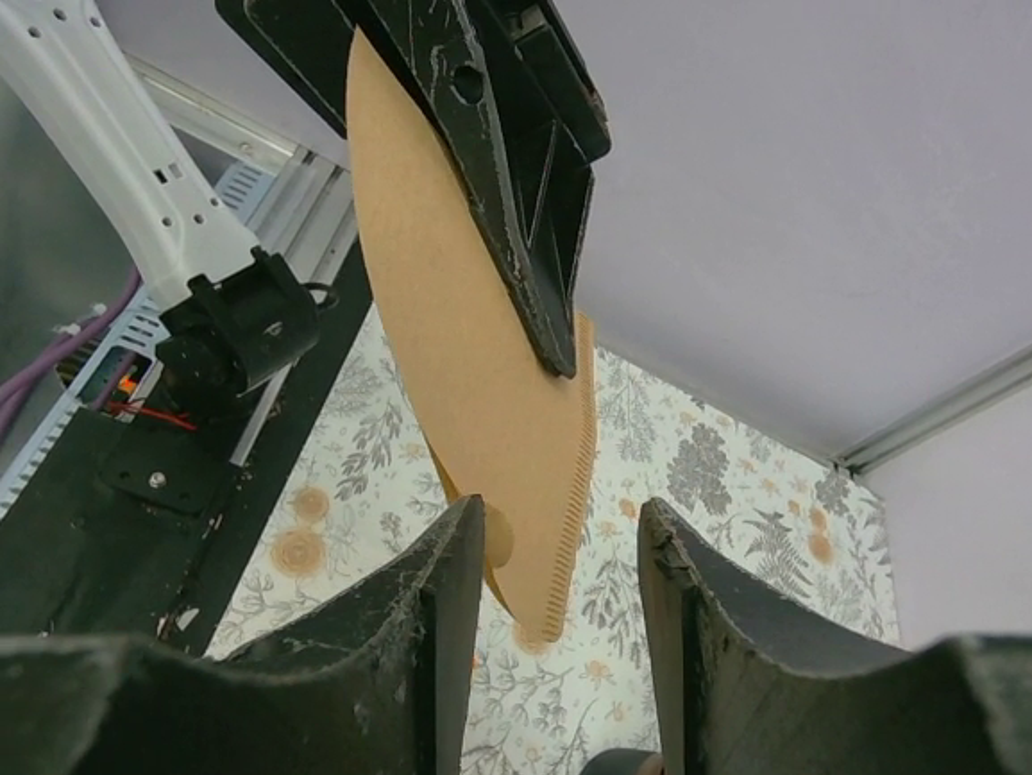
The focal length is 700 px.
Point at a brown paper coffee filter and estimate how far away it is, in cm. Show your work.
Location: (510, 428)
Edge pixels: (383, 63), (575, 555)
Apparent size = √((575 − 383)² + (555 − 63)²) = 528 px
True size ≈ 13.4 cm
Distance from the camera = focal length × true size / apparent size = 700 × 13.4 / 528 = 17.8 cm
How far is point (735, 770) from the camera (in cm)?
6.6
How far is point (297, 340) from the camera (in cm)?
47.1
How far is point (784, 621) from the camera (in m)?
0.083
